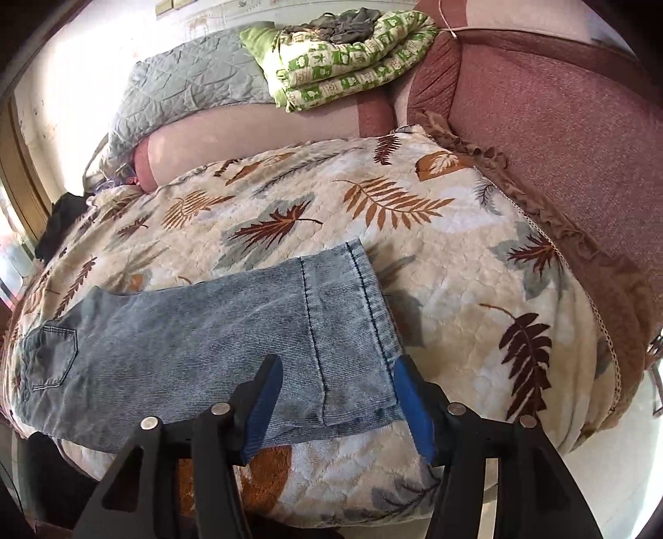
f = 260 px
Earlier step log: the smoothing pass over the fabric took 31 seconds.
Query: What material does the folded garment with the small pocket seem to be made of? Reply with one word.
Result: Denim
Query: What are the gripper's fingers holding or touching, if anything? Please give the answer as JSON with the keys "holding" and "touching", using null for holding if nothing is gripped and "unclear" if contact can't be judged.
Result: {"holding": null, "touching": "unclear"}
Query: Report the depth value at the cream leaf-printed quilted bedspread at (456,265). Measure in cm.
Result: Approximately 25.3 cm
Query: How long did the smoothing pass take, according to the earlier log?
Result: 31 seconds
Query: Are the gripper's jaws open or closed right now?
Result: The gripper is open.
